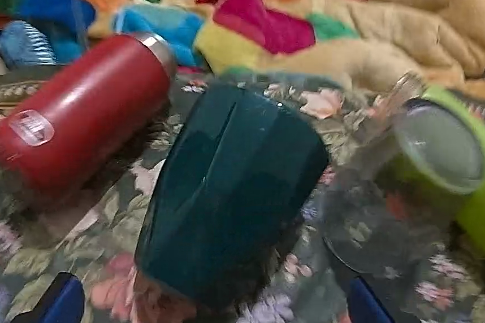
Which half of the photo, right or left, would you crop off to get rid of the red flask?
left
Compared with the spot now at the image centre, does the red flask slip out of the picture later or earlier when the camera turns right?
earlier
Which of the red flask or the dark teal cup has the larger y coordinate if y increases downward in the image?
the dark teal cup
